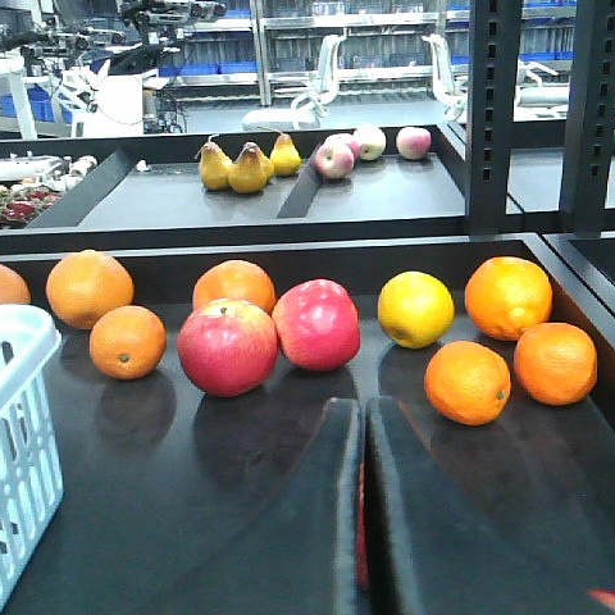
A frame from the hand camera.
Calculate the end-effector-frame translation, excluding approach, that aligns the gripper with the basket at column 7, row 477. A rough figure will do. 22cm left / 18cm down
How much more must the gripper move forward for its fingers to be level with the basket at column 7, row 477? A rough figure will do. 23cm
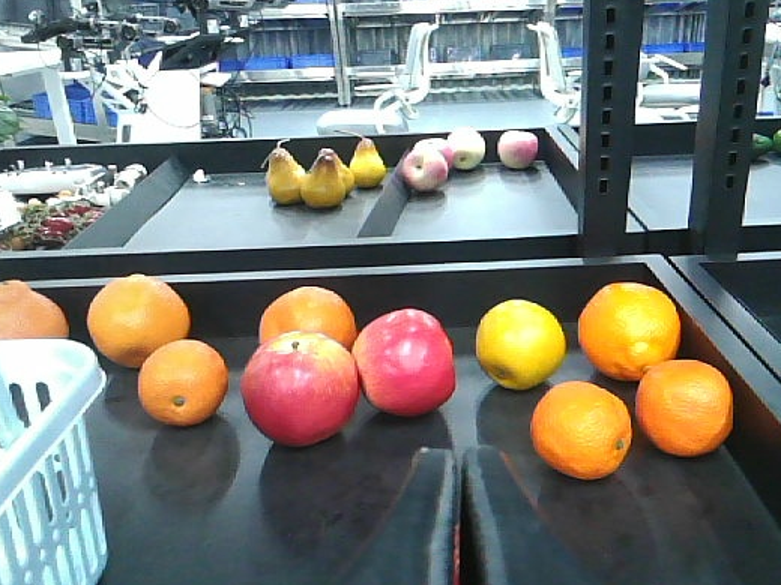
Calculate the end-effector-frame translation, excluding approach, that aligns the gripper with the basket at column 41, row 537. A rough figure will do. 22cm left / 18cm down
How much more must the gripper move forward for its fingers to be level with the basket at column 41, row 537? A rough figure will do. 23cm
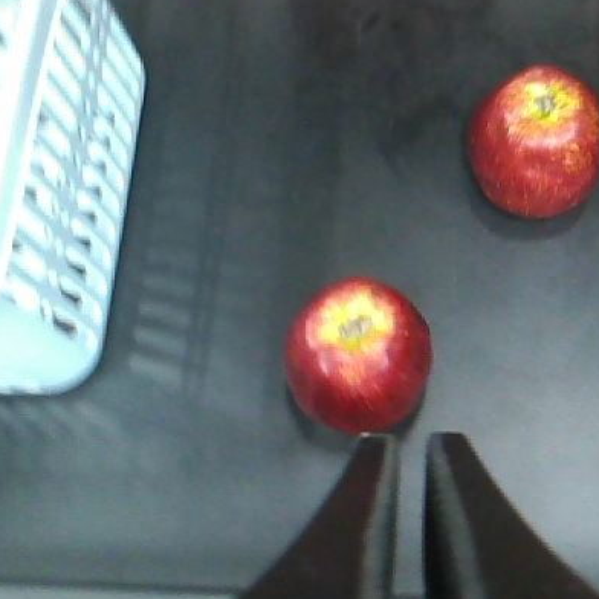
Calculate the end-effector-frame translation, excluding approach, that aligns the gripper with the basket. A rough figure will do. 16cm left / 5cm up
How much more must the gripper move forward for its fingers to be level with the basket? A rough figure will do. 25cm
